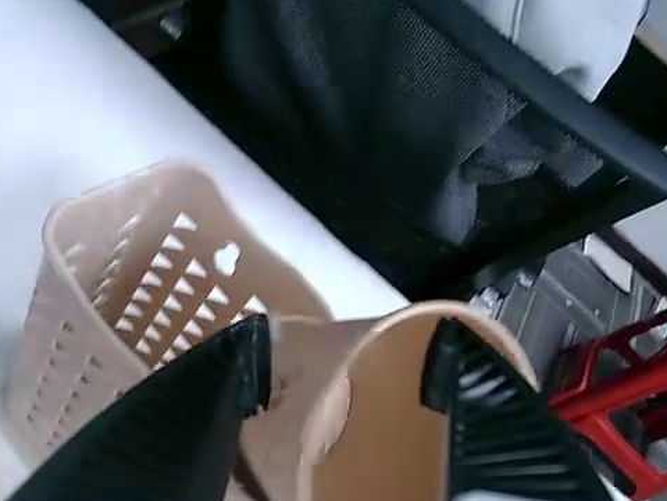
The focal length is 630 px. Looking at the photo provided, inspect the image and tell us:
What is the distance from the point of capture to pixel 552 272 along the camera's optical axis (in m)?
1.962

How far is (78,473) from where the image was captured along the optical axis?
87 millimetres

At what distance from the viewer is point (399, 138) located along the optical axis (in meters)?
0.593

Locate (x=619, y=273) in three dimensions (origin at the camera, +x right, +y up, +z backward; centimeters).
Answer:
(93.2, -7.4, -213.9)

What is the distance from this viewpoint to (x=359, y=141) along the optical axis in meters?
0.621

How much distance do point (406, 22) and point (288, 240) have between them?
19.8cm

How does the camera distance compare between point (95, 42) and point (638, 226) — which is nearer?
point (95, 42)

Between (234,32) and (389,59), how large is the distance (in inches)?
6.85

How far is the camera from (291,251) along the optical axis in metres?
0.467

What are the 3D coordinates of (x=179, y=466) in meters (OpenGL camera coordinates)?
(-0.022, -0.031, -0.090)

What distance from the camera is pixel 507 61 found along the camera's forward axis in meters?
0.424

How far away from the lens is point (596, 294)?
6.596 feet

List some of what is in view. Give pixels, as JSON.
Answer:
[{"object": "held cup", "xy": [395, 465]}]

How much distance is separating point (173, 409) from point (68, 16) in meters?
0.473

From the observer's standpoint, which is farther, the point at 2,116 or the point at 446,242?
the point at 446,242

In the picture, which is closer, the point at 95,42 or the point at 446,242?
the point at 95,42

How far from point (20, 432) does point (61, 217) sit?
0.154 meters

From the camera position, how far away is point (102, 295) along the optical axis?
0.967 ft
